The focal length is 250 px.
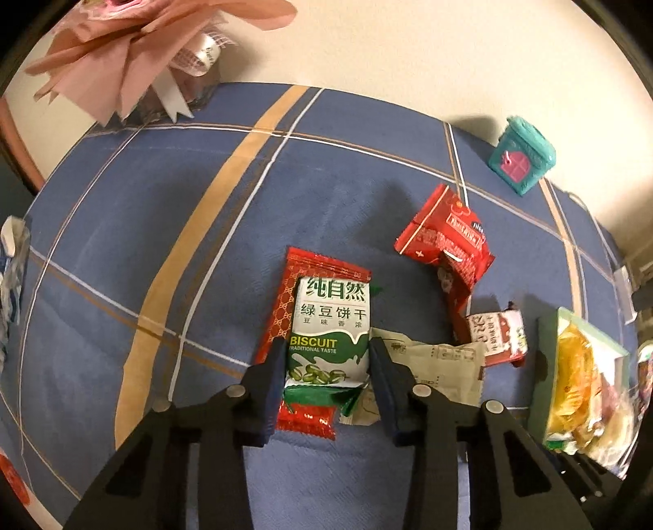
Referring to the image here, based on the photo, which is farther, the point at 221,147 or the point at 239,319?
the point at 221,147

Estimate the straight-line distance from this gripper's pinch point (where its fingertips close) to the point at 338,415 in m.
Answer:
0.054

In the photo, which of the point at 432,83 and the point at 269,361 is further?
the point at 432,83

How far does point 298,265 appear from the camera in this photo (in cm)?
17.6

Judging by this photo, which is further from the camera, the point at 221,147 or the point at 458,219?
the point at 221,147

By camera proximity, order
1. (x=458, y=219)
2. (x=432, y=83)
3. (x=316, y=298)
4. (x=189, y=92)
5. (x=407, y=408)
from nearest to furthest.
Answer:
(x=407, y=408), (x=316, y=298), (x=458, y=219), (x=189, y=92), (x=432, y=83)

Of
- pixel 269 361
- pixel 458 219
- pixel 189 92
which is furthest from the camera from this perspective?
pixel 189 92

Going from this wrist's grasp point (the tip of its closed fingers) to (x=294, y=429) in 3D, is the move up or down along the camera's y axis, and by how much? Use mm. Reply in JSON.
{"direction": "down", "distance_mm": 52}

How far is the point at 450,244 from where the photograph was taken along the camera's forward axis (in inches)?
5.92

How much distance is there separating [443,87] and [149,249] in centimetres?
41.8

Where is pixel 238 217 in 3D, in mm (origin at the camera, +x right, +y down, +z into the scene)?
(-71, -51, 192)

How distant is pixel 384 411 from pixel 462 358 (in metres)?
0.078

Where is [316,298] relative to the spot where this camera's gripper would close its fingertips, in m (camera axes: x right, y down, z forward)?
(-0.004, -0.025, 0.001)

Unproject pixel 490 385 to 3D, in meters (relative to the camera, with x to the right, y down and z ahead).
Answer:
(0.133, 0.085, 0.157)

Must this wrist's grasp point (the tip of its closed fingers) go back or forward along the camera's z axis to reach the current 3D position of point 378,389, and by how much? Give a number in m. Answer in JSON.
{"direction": "back", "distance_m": 0.039}

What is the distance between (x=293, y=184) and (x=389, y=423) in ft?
0.652

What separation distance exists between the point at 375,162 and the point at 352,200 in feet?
0.208

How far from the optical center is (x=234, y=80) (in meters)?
0.299

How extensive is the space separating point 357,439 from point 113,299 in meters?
0.213

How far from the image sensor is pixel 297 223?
7.66 inches

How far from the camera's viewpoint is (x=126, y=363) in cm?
13.5

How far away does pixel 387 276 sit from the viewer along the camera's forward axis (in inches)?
7.27

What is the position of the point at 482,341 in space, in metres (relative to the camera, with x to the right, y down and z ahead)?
(0.104, 0.041, 0.139)

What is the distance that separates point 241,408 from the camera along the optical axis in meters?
0.071

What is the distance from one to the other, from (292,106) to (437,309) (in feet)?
0.967

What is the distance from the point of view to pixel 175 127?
9.51 inches

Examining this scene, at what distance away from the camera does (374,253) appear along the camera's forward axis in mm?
191
